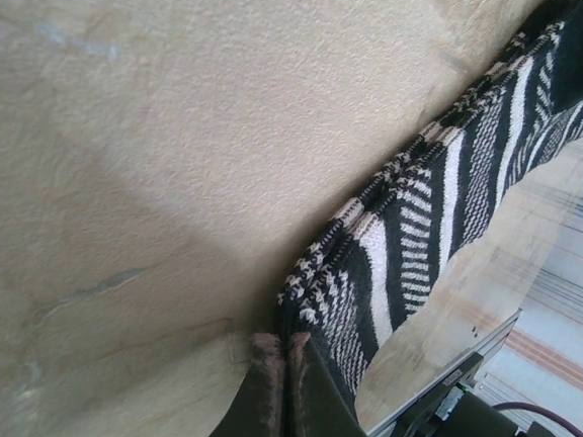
- Tell me how far into the scene the black-and-white striped sock seen at <445, 209> sits, measured from the camera. (in mm) A rough figure will do. Tell me briefly.
- I'd estimate 147 mm.
- How much further away from here is the spot at <489, 88> than the spot at <137, 118> in mm? A rough figure will do. Tell me briefly.
- It's 76 mm farther away.
- Judging by depth only, is the spot at <464, 288> nearer to the viewer than the spot at <289, 145>? (Y/N)
- N
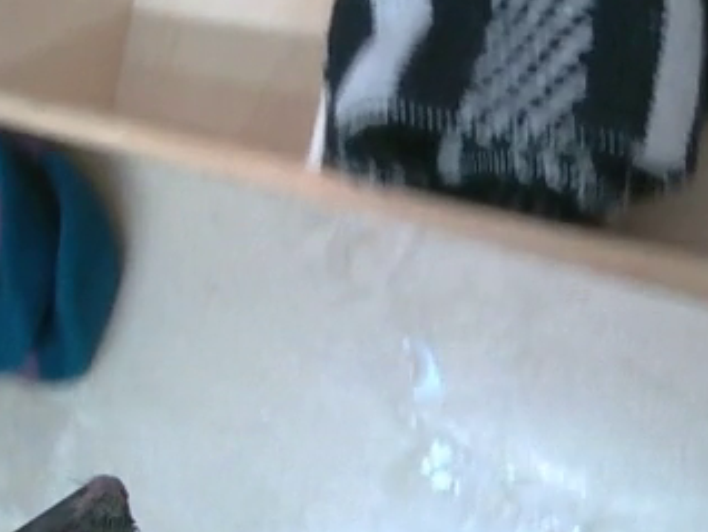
- Tell me how far into the scene the spot at <277, 448> sits, measured from the camera. (in mm) A rough figure will do. Tell me briefly.
- I'd estimate 232 mm.
- How much further away from here is the spot at <230, 143> than the spot at <535, 466> in mm? A rough figure will do. Tell me briefly.
- It's 47 mm farther away.
- Judging by depth only, is the spot at <92, 401> nearer to the viewer than the spot at <588, 290>? (Y/N)
- N
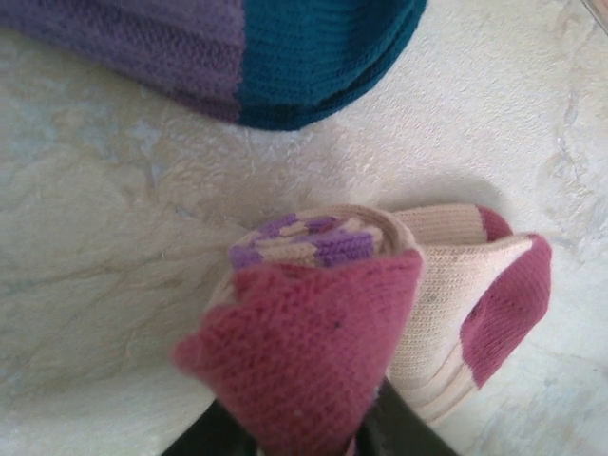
- Tell me how far into the scene the spot at <516, 104> sits, measured from the camera. (in mm) A rough figure will do. Tell me briefly.
- I'd estimate 138 mm.
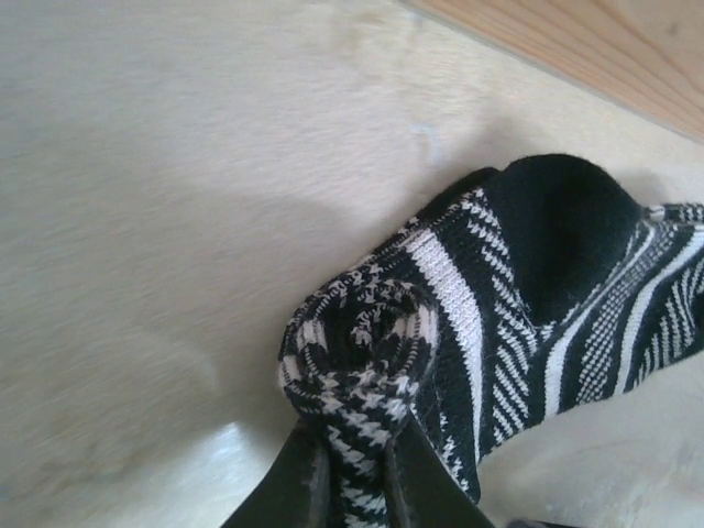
- Tell me how far into the scene the spot at <345, 503> sits, measured from the camera. (in mm) A rough figure will do. Tell me briefly.
- I'd estimate 72 mm.
